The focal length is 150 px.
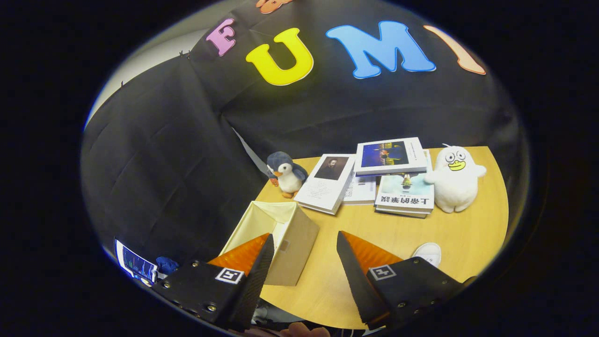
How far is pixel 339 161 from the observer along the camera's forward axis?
24.67 inches

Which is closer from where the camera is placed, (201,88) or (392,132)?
(392,132)

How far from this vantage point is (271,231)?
1.836 ft

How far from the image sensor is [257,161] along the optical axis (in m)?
1.336

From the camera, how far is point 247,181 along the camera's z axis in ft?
4.021

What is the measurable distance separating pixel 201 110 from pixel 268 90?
61.9cm

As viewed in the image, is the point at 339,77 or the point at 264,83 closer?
the point at 339,77

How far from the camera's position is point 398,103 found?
1.543 ft

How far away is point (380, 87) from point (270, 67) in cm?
52.7

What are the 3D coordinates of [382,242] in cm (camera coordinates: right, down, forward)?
(22.1, 22.0, 35.7)

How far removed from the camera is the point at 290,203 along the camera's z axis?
411 millimetres

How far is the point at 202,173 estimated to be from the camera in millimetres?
935

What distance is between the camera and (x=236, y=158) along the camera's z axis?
45.14 inches

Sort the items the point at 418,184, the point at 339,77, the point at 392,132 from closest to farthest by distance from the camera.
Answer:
the point at 418,184, the point at 339,77, the point at 392,132

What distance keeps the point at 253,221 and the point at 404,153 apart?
22.93 inches

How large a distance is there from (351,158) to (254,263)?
58.2cm

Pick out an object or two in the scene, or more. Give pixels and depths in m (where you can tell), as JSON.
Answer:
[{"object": "white plush duck", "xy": [455, 178]}, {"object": "lit screen", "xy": [135, 264]}, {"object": "round wooden worktop", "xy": [468, 234]}, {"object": "small penguin toy", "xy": [286, 174], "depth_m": 0.610}, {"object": "black cloth wall", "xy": [164, 164]}, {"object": "beige storage box", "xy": [292, 234], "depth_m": 0.375}]

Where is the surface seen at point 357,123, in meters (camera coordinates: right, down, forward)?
(0.245, -0.271, 0.644)
